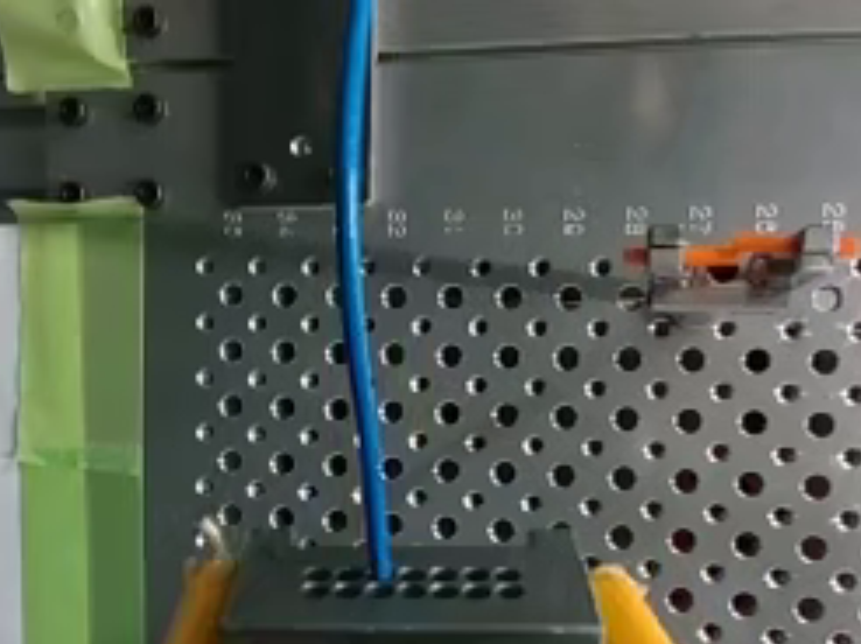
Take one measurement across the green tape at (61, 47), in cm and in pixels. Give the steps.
Real span ≈ 4.6 cm
Opposite edges: (4, 48), (123, 38)
Span in pixels = √((123 - 4)² + (48 - 38)²) = 119 px
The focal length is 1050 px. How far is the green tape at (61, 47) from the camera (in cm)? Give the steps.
Distance = focal length × real span / span in pixels = 1050 × 4.6 / 119 = 40.6 cm
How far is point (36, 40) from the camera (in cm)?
38.2
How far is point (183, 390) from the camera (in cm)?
38.5
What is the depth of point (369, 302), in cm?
36.7
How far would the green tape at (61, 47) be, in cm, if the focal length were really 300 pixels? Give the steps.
Distance = focal length × real span / span in pixels = 300 × 4.6 / 119 = 11.6 cm
